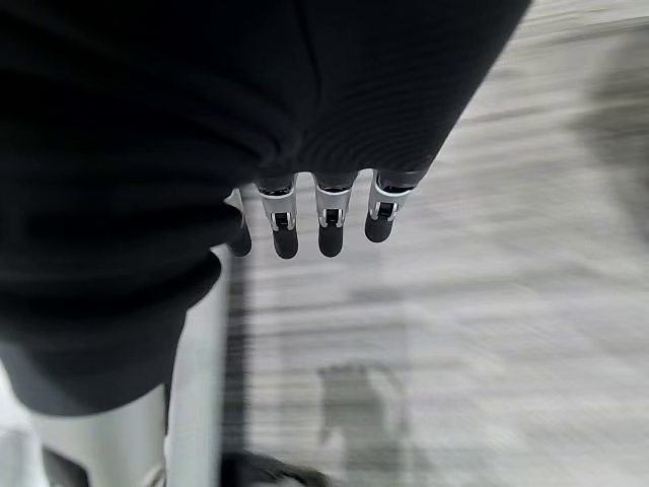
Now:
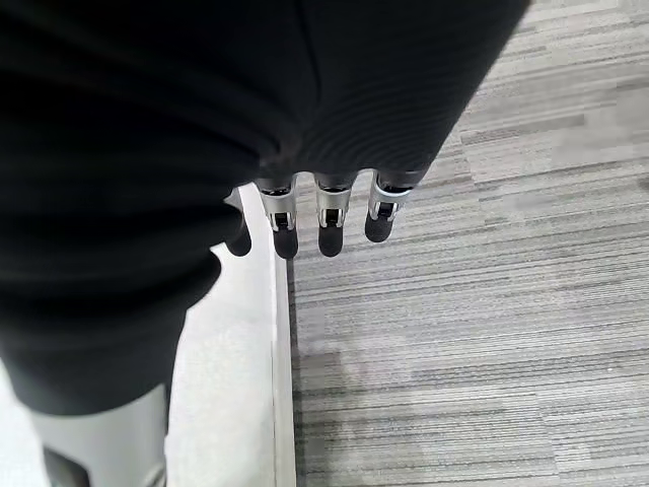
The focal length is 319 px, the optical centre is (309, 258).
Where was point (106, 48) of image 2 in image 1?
on the gripper
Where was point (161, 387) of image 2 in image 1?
on the gripper
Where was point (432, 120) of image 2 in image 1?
on the gripper
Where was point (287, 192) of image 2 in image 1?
on the gripper
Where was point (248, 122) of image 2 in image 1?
on the gripper
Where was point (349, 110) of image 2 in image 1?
on the gripper
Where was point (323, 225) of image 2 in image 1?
on the gripper
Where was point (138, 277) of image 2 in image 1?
on the gripper
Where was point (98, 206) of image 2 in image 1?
on the gripper
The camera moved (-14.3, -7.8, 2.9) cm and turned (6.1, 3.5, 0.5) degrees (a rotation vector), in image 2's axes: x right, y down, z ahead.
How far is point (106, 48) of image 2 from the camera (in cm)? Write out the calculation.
Match in image 1: it moves with the camera, so can't triangulate
Depth ~ 3.6 cm
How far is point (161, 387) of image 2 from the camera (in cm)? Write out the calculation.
Match in image 1: it moves with the camera, so can't triangulate
Depth ~ 6.0 cm
